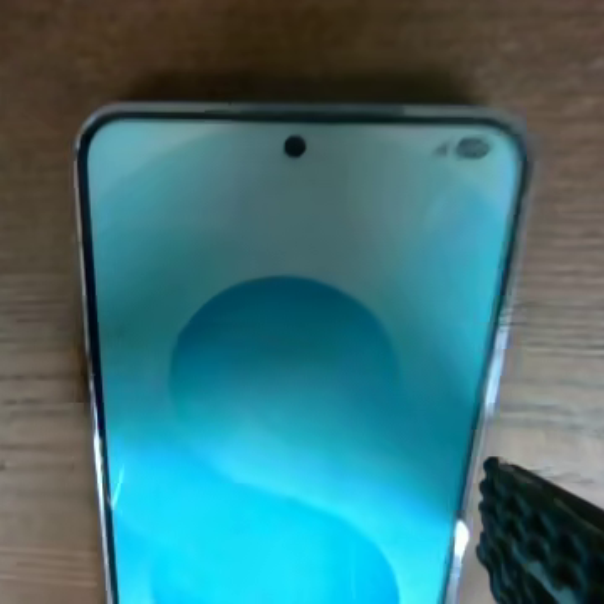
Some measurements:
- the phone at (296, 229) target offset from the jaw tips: Right 1.1 centimeters, up 4.4 centimeters and forward 1.3 centimeters.
